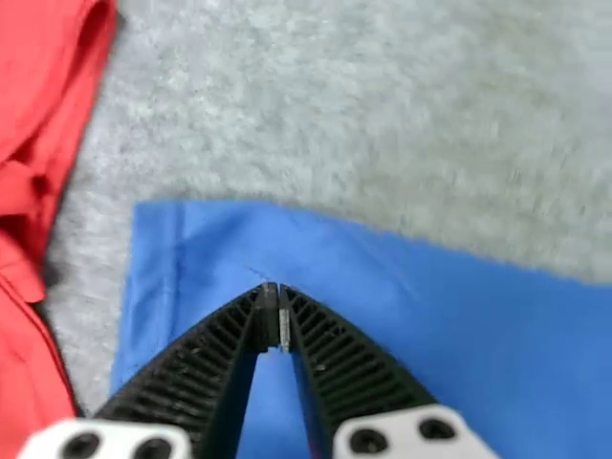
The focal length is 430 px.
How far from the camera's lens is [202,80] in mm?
170

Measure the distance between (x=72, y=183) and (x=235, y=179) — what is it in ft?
0.211

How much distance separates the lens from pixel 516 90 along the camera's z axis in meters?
0.180

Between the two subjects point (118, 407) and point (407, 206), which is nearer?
point (118, 407)

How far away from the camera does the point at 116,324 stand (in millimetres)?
184

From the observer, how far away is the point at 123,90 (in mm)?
169

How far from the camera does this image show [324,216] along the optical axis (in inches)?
7.11

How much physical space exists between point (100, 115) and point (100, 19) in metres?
0.034

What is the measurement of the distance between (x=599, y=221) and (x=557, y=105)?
55 millimetres

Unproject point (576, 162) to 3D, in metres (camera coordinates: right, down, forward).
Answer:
(0.120, -0.027, 0.187)

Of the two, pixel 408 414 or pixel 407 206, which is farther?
pixel 407 206

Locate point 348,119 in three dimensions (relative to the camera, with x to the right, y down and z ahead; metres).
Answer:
(0.021, -0.043, 0.177)

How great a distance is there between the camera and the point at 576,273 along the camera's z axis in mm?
195

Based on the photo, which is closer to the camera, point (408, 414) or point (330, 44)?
point (408, 414)

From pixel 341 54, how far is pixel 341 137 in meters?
0.032

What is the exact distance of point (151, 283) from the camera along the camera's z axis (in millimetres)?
178

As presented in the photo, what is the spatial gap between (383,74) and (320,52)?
1.06 inches

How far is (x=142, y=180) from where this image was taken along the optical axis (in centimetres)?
17.5

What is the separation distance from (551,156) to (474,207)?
3.9 cm

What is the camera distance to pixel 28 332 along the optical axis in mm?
182

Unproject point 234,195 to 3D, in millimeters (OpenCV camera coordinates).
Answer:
(-25, -12, 178)
